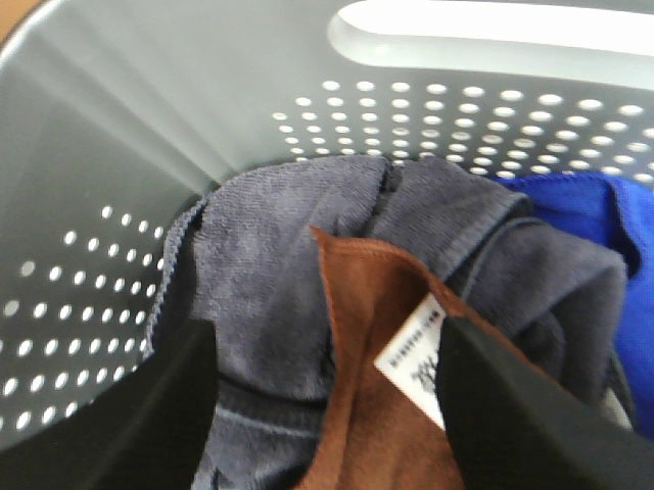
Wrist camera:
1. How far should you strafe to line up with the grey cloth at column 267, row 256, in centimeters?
left: 2.0 centimeters
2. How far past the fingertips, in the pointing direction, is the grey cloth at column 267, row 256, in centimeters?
6.6 centimeters
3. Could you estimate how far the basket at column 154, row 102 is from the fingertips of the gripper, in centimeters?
8.6 centimeters
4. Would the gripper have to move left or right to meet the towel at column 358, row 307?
right
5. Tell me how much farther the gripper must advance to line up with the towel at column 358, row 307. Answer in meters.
0.031 meters
